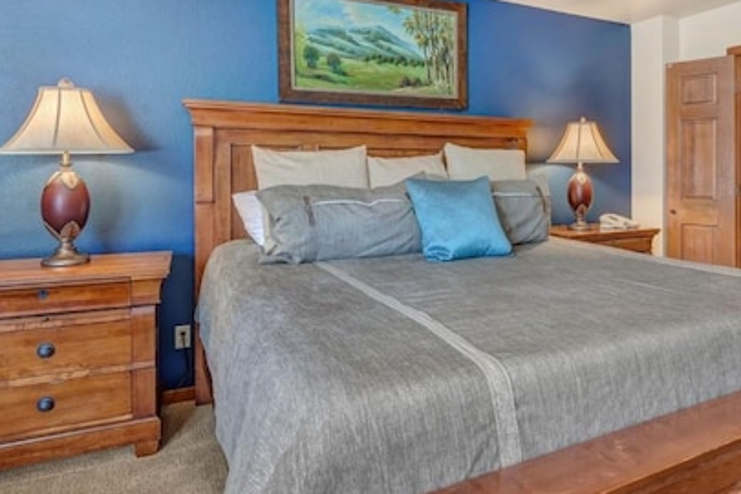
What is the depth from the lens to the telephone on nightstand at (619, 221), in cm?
384.8
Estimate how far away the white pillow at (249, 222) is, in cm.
254.9
